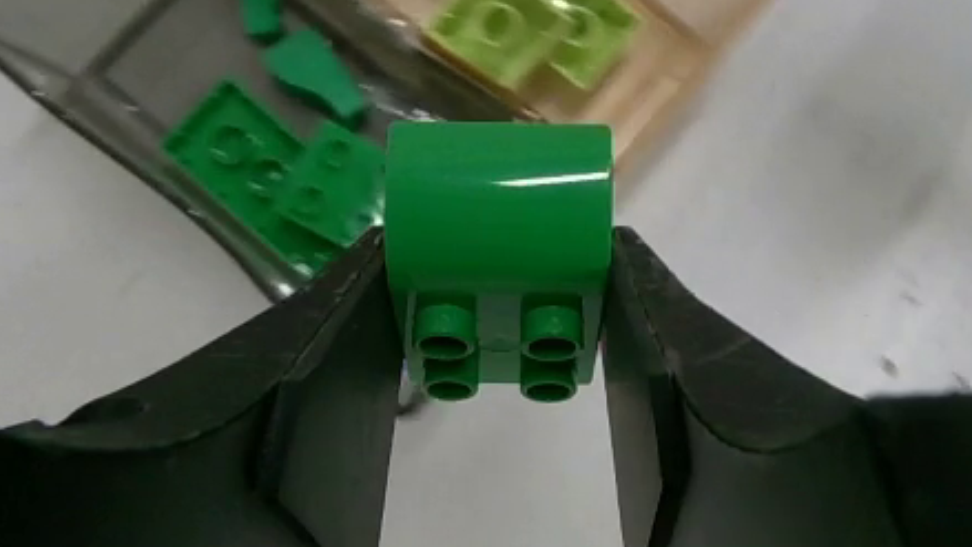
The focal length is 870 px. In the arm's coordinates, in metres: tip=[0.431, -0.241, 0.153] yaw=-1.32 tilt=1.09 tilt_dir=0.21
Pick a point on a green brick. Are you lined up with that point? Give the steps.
Green brick: pixel (497, 246)
Spot straight below the gripper: (499, 244)
Error right in the picture ~ -0.001 m
Error up in the picture ~ -0.003 m
Picture right, in the arm's axes = (cos(yaw), sin(yaw)) = (cos(-1.32), sin(-1.32)) = (0.248, -0.969)
Picture up, in the arm's axes = (-sin(yaw), cos(yaw)) = (0.969, 0.248)
Move = error right * picture right + error up * picture up = -0.001 * (0.248, -0.969) + (-0.003) * (0.969, 0.248) = (-0.003, 0.000) m
New position = tip + move = (0.431, -0.241) + (-0.003, 0.000) = (0.428, -0.241) m
Length of the move = sqrt((-0.003)**2 + 0.000**2) = 0.003 m
Lined up (within 0.02 m)? 0.003 < 0.02, so yes
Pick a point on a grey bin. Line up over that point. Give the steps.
Grey bin: pixel (52, 5)
Spot straight below the gripper: (499, 244)
Error right in the picture ~ -0.127 m
Error up in the picture ~ 0.077 m
Picture right, in the arm's axes = (cos(yaw), sin(yaw)) = (cos(-1.32), sin(-1.32)) = (0.248, -0.969)
Picture up, in the arm's axes = (-sin(yaw), cos(yaw)) = (0.969, 0.248)
Move = error right * picture right + error up * picture up = -0.127 * (0.248, -0.969) + 0.077 * (0.969, 0.248) = (0.043, 0.142) m
New position = tip + move = (0.431, -0.241) + (0.043, 0.142) = (0.474, -0.099) m
Length of the move = sqrt(0.043**2 + 0.142**2) = 0.148 m
Lined up already (within 0.02 m)? 0.148 >= 0.02, so no
